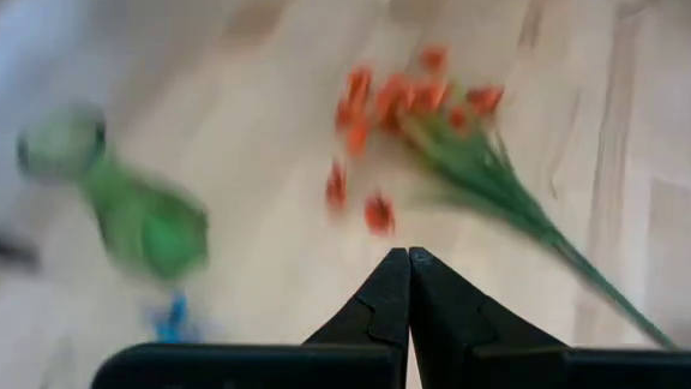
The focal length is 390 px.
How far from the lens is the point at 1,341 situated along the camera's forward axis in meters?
0.252

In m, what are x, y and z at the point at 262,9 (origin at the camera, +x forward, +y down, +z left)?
(0.409, -0.194, 0.087)

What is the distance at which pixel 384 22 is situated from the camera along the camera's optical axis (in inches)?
15.92

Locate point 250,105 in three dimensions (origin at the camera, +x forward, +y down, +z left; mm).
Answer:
(349, -79, 85)

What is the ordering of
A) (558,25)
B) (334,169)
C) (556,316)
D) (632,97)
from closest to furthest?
(556,316) < (334,169) < (632,97) < (558,25)

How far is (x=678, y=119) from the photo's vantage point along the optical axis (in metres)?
0.353

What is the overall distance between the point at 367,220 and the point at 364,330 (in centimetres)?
23.7

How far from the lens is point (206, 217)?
0.971 ft

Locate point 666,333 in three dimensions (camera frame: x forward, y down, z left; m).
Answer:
(0.261, 0.097, -0.226)

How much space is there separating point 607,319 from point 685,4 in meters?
0.410

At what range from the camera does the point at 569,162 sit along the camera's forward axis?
32.6 cm

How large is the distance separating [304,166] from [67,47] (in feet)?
0.865

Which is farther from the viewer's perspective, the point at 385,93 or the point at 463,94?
the point at 463,94

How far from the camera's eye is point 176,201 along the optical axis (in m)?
0.297

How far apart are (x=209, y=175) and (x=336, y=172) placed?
0.101 metres

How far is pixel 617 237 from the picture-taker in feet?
0.965

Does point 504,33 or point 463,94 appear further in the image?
point 504,33

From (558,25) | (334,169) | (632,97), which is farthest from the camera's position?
(558,25)

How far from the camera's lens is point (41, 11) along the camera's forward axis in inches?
15.64

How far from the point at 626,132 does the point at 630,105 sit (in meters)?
0.037

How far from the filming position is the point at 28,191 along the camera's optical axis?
30.3cm

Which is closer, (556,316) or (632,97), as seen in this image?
(556,316)

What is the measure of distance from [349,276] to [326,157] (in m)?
0.102
